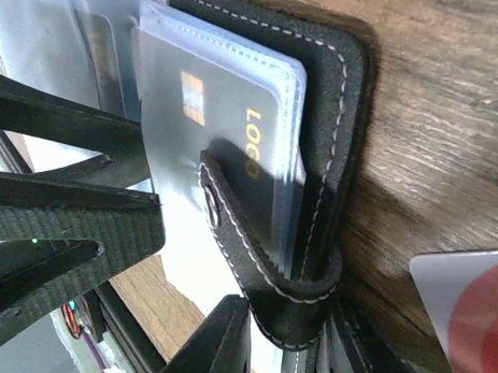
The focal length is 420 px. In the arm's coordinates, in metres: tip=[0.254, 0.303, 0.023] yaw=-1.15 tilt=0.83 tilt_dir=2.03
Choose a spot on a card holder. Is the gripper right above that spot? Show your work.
Card holder: at (288, 307)
Spot straight below the gripper: (320, 296)
Error right in the image ~ 0.010 m (measured in the arm's xy plane; from this camera angle, the point appears left of the landing spot)
Error up in the image ~ 0.017 m (measured in the arm's xy plane; from this camera angle, the point appears below the landing spot)
Image right, in the arm's axes = (cos(yaw), sin(yaw)) = (cos(-1.15), sin(-1.15)) = (0.408, -0.913)
Image up, in the arm's axes = (-sin(yaw), cos(yaw)) = (0.913, 0.408)
Move = error right * image right + error up * image up = 0.010 * (0.408, -0.913) + 0.017 * (0.913, 0.408) = (0.020, -0.002) m
Target = tip + move = (0.254, 0.303) + (0.020, -0.002) = (0.274, 0.301) m
Distance to move = sqrt(0.020**2 + (-0.002)**2) = 0.02010 m
Lined up (within 0.02 m)? 0.02010 >= 0.02, so no
